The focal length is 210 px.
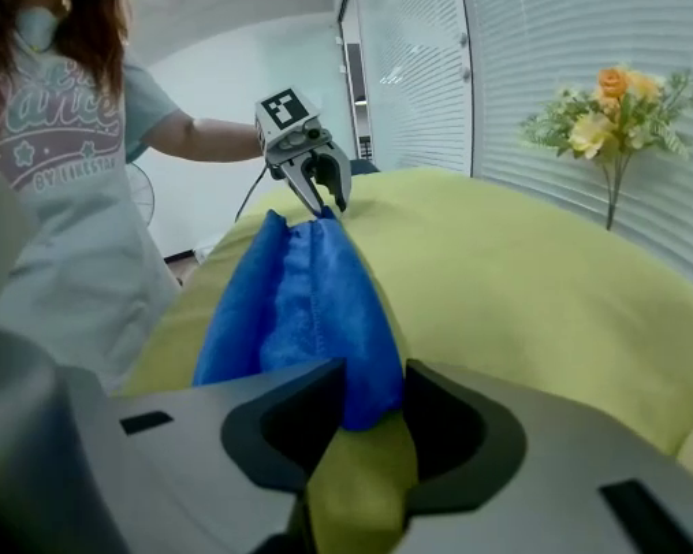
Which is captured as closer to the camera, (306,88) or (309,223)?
(309,223)

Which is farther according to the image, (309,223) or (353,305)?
(309,223)

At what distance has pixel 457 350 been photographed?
0.366 feet

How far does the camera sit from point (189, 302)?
206 millimetres

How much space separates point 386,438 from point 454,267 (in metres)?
0.15

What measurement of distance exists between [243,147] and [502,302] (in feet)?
1.49

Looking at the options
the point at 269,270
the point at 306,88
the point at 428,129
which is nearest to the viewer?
the point at 269,270

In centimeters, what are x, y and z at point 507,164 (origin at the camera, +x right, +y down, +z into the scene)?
(35.9, -25.0, 34.0)

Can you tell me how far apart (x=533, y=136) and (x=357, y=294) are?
1.234ft

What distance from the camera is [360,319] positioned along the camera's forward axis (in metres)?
0.14

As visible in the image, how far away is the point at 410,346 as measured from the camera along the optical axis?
4.81 inches

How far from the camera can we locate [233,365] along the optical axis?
112 mm

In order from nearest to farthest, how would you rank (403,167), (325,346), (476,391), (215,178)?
(476,391) < (325,346) < (403,167) < (215,178)

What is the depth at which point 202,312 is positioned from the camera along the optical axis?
18.8 centimetres

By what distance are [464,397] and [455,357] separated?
2.14 inches

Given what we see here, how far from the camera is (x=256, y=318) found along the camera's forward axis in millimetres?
150

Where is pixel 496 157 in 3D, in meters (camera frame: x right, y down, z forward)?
(0.353, -0.281, 0.365)

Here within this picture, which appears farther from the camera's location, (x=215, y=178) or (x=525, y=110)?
(x=215, y=178)

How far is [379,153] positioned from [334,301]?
1426mm

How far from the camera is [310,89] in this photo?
66.29 inches

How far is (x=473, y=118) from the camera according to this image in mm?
377

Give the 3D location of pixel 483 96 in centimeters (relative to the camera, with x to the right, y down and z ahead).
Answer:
(31.8, -43.2, 32.0)

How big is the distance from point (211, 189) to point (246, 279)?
2740 mm
